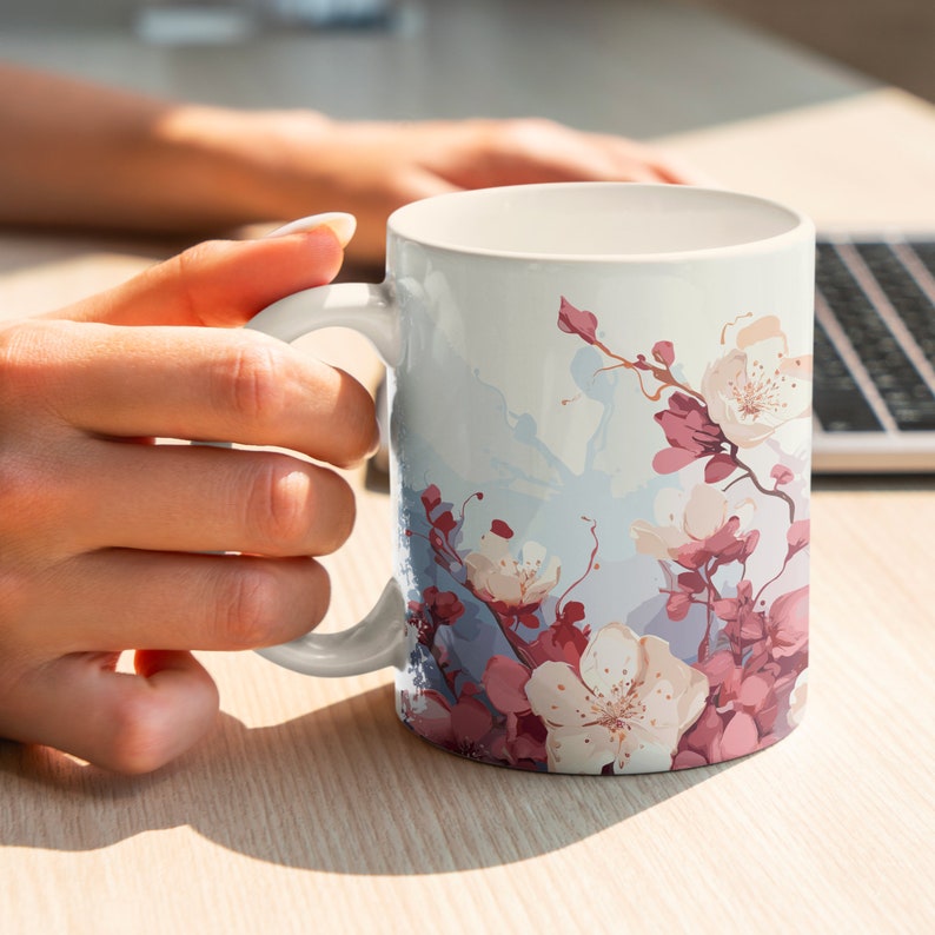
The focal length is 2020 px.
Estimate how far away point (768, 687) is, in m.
0.394
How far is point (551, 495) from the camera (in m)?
0.376
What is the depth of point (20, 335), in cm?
39.1
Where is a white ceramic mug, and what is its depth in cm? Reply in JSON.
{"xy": [590, 471], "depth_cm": 37.4}
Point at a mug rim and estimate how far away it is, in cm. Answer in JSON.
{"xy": [429, 206], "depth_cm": 41.0}
